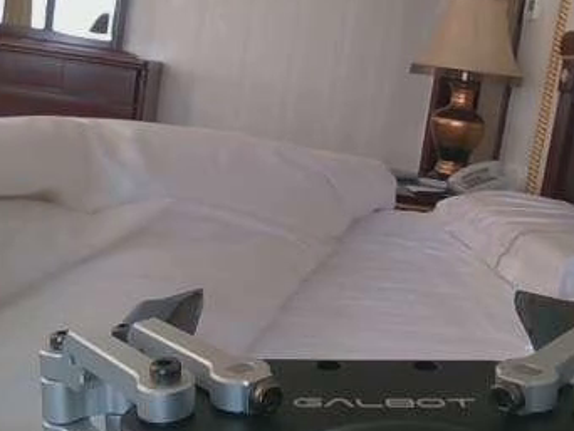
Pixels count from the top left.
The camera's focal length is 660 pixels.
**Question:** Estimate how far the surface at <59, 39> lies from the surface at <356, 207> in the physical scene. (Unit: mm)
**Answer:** 2669 millimetres

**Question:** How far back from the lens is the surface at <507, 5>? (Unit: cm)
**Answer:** 241.6 centimetres

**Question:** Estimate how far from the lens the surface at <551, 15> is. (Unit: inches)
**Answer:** 88.5 inches

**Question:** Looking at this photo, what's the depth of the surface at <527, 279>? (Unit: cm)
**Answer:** 129.2 centimetres

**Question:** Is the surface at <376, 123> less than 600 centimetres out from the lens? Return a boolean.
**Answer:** true

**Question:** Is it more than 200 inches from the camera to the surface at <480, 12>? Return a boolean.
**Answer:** false

